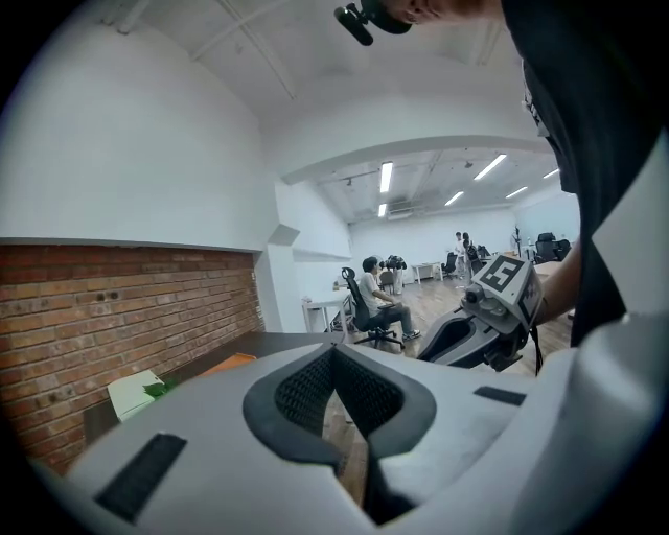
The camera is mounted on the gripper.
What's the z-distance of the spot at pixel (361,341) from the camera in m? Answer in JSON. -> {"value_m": 2.15}
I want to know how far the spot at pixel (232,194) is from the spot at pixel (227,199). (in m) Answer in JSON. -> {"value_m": 0.07}
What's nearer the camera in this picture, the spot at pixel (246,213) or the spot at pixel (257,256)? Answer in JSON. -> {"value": "spot at pixel (246,213)"}
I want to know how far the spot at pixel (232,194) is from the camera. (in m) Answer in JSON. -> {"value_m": 1.07}
